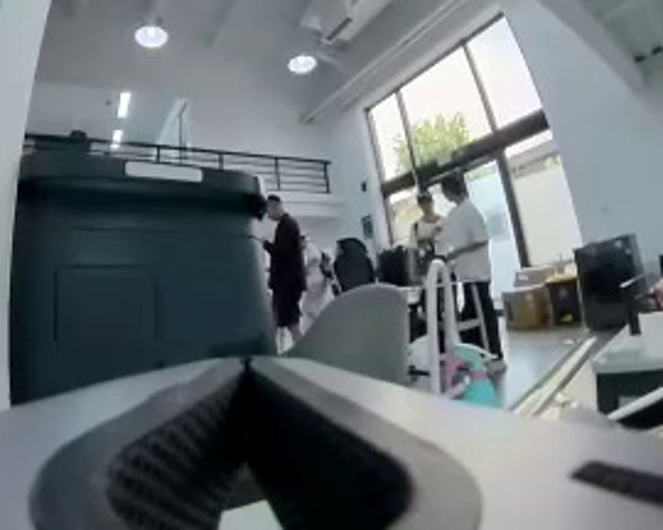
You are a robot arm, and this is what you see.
Depth of pixel 494,226 from the viewer?
A) 5.44 m
B) 2.85 m
-> A
Depth estimate for pixel 372,234, please.
A) 6.83 m
B) 29.59 m
C) 61.60 m
D) 14.22 m
-> A
Tell me which of pixel 57,89 and pixel 259,69 sits nearer to the lens.
A) pixel 259,69
B) pixel 57,89
-> B
Which is more close to camera, pixel 173,15 or pixel 345,273?
A) pixel 173,15
B) pixel 345,273
-> B
